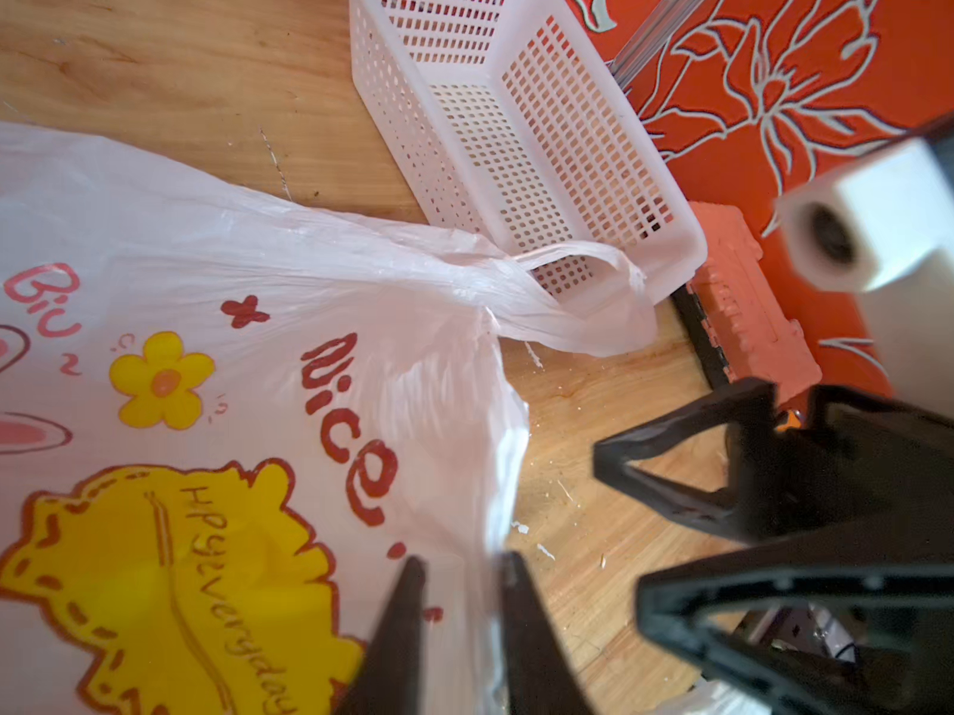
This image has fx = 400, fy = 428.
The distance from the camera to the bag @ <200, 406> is 217 mm.
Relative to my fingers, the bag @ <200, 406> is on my left.
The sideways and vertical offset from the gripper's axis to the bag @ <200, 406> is 141 mm to the left and 37 mm down.
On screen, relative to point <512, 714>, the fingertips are higher.
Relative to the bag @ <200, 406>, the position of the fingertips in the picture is lower.
